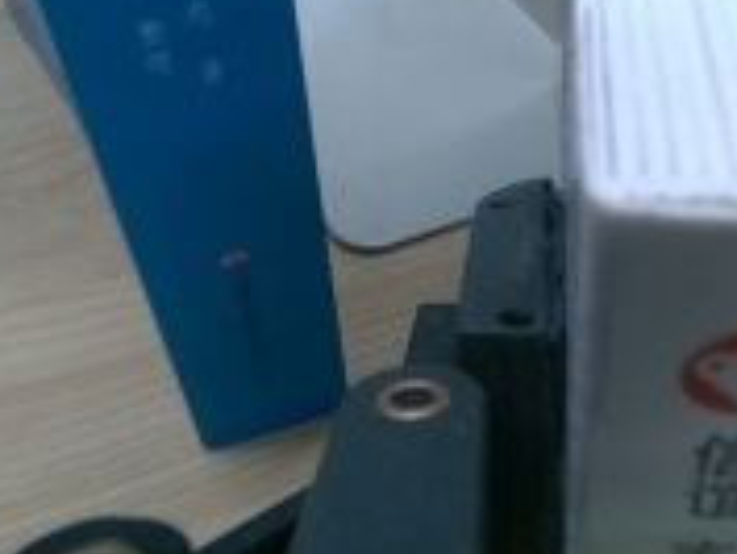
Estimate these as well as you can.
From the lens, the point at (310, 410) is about 174 mm away.
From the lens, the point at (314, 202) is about 137 mm away.
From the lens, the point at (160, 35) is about 110 mm away.
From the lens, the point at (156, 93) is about 115 mm away.
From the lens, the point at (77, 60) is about 109 mm away.
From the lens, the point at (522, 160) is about 219 mm away.
